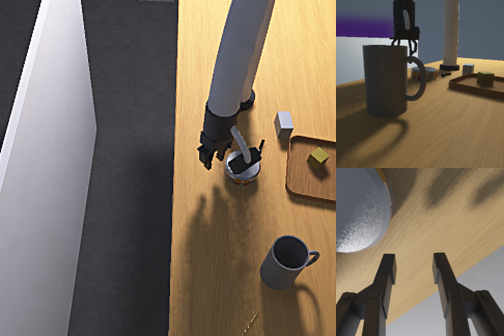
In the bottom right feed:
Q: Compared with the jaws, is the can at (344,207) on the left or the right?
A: Left
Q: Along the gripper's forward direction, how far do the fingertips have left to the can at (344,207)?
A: 1.3 cm
